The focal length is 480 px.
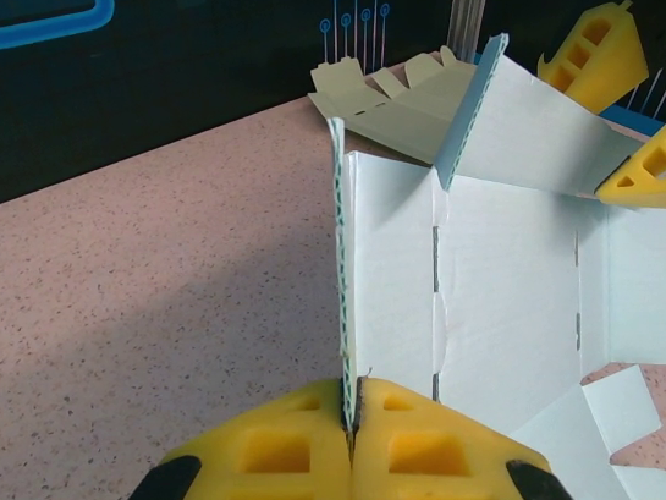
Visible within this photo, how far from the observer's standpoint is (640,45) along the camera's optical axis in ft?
0.655

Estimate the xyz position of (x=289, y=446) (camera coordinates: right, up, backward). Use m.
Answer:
(-0.007, -0.029, -0.072)

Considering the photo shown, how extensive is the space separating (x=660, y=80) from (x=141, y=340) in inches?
26.97

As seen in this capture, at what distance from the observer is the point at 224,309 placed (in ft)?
1.261

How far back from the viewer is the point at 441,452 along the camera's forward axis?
7.1 cm

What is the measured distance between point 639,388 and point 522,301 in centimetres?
13.1

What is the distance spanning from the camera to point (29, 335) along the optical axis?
0.368 m

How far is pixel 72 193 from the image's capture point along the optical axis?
497 mm

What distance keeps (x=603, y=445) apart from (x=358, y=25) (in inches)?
23.58

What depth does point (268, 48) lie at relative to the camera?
0.587m

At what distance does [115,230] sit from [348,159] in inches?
16.21

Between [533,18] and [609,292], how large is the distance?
582 millimetres

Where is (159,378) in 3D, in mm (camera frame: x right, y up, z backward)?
(-122, -90, -340)

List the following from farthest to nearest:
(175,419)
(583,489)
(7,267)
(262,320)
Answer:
(7,267) → (262,320) → (175,419) → (583,489)

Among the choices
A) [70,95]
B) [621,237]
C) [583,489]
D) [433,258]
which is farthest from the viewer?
[70,95]

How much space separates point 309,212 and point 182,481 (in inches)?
16.49

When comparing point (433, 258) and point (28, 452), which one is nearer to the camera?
point (433, 258)

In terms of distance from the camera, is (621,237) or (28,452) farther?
(28,452)

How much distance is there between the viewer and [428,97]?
64.9 cm

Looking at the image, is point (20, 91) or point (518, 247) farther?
point (20, 91)

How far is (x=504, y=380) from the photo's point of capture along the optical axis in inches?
7.28

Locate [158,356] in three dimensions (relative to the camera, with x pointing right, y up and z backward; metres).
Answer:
(-0.128, -0.078, -0.354)

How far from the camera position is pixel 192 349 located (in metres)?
0.358
